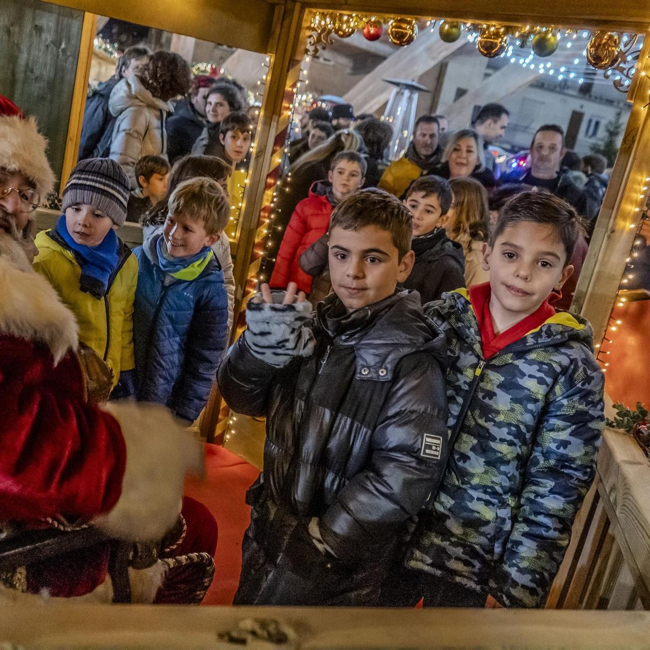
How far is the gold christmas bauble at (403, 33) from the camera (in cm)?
341.2
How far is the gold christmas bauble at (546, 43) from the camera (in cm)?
320.7
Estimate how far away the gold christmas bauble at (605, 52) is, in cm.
303.8
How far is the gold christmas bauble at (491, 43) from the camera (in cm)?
320.5
